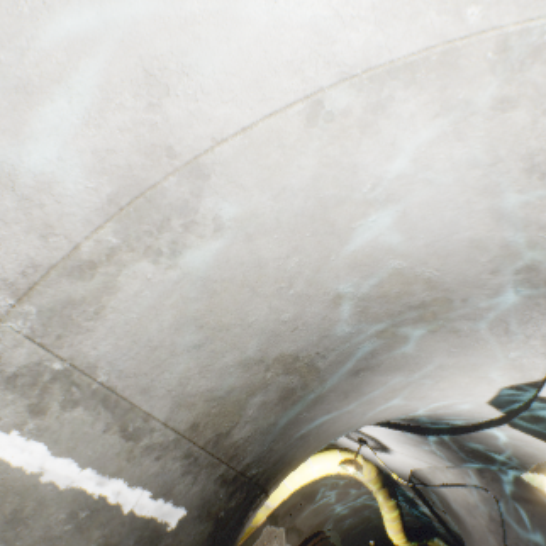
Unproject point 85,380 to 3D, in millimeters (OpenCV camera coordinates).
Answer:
(-912, 538, 2617)

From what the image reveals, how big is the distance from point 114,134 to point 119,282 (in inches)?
27.0

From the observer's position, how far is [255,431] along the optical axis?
3.74 m

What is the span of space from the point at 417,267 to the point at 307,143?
1070mm

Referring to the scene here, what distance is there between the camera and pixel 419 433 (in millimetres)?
6463

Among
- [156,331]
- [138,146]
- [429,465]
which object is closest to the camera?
[138,146]

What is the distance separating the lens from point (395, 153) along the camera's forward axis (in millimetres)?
2444

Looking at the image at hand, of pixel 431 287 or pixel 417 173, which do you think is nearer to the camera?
pixel 417 173

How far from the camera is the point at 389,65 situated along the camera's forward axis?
2126 mm

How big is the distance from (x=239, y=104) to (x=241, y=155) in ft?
0.74

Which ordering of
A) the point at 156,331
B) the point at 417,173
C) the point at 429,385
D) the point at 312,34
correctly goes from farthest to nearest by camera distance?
1. the point at 429,385
2. the point at 156,331
3. the point at 417,173
4. the point at 312,34

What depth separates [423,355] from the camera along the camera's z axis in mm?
3848

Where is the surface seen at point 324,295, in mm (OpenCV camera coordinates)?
(300, 148, 3122)

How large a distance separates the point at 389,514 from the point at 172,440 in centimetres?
865

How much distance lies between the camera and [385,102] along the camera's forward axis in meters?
2.25

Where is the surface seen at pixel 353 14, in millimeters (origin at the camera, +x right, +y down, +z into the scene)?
(282, -881, 1990)

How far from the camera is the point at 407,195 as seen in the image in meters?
2.63

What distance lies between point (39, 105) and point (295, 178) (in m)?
1.07

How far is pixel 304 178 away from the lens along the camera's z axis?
99.0 inches

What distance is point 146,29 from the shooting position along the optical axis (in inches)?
76.7

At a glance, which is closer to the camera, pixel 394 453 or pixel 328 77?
pixel 328 77

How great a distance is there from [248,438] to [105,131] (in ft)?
7.81

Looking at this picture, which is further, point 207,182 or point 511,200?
point 511,200
